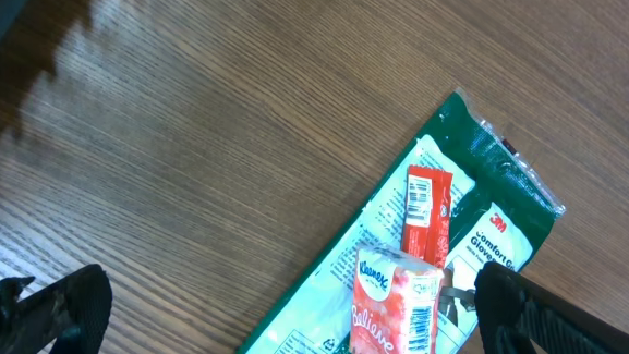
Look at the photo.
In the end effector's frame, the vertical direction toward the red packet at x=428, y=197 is down.
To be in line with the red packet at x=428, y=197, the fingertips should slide 8.7 cm to the right.
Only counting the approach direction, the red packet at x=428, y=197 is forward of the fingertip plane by 12.5 cm.
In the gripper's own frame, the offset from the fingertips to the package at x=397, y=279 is 5.5 cm to the right, 6.9 cm down and 7.1 cm forward.
